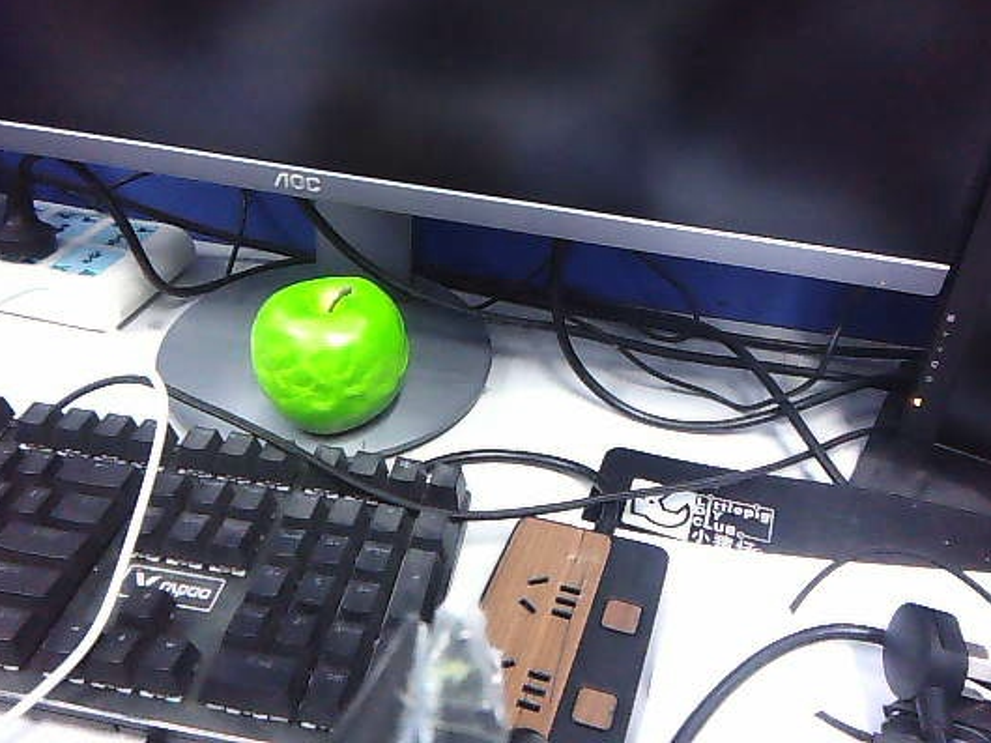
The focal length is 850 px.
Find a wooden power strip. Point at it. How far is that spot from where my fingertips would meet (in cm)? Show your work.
Where the fingertips would meet: at (428, 622), depth ≈ 9.6 cm
Wooden power strip: at (563, 620), depth ≈ 33.9 cm
Ahead = object depth - fingertip depth = 33.9 - 9.6 = 24.3 cm
Right of the fingertips ≈ 3.1 cm
Down from the fingertips ≈ 9.4 cm
Total distance = sqrt(ahead^2 + right^2 + down^2) = sqrt(24.3^2 + 3.1^2 + 9.4^2) = 26.2 cm
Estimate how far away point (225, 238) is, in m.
0.623
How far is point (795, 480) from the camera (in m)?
0.453
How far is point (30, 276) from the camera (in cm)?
53.1
